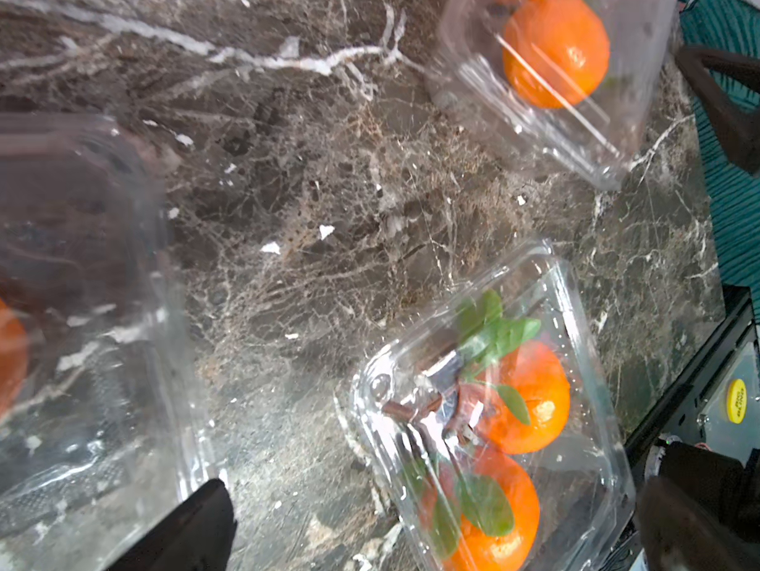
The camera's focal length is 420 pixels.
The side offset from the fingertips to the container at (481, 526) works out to 2.3 centimeters right.
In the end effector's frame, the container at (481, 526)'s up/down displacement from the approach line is 9.5 centimeters down.
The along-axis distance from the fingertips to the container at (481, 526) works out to 5.5 centimeters.
